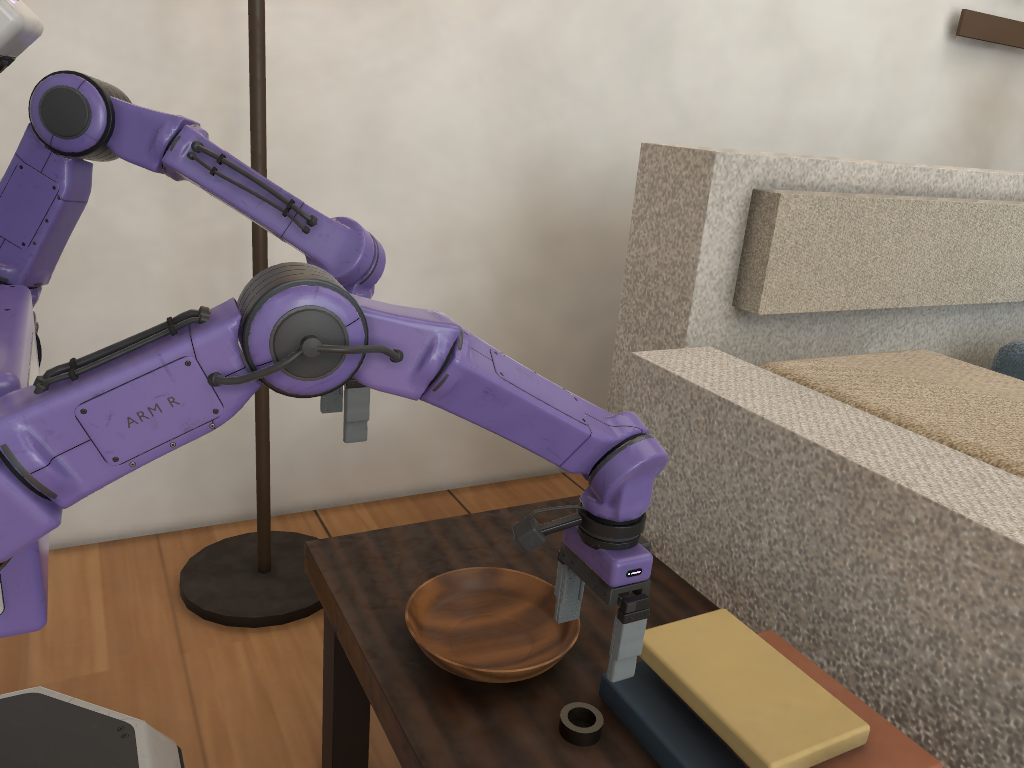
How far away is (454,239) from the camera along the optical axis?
2095mm

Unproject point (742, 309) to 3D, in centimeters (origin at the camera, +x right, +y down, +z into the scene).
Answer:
(43.4, -14.0, 151.3)

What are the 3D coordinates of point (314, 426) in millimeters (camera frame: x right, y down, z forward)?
(-511, 110, 2081)

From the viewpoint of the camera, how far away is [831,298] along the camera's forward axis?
1.557 metres

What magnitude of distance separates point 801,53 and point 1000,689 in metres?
2.089

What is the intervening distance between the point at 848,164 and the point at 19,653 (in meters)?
1.848

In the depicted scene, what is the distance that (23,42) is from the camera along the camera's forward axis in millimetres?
697

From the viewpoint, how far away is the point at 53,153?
0.911 m

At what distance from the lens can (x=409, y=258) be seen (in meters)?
2.054

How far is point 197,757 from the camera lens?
52.40 inches

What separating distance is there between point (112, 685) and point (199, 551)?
1.419 ft

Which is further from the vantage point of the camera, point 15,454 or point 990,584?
point 990,584

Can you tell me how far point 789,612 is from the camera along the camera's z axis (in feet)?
3.652

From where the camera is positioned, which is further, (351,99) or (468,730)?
(351,99)

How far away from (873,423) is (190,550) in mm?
1537

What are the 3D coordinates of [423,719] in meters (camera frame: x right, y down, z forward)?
(-0.098, 0.372, 0.890)

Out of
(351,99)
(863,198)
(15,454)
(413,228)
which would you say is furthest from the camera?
(413,228)

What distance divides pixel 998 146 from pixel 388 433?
8.282 feet

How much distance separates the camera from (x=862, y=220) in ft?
5.009

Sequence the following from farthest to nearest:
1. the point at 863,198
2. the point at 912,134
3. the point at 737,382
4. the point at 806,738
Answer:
the point at 912,134 > the point at 863,198 > the point at 737,382 > the point at 806,738

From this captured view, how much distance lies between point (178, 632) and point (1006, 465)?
1497 mm

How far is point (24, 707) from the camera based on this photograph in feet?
3.510

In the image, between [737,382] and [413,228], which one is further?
[413,228]
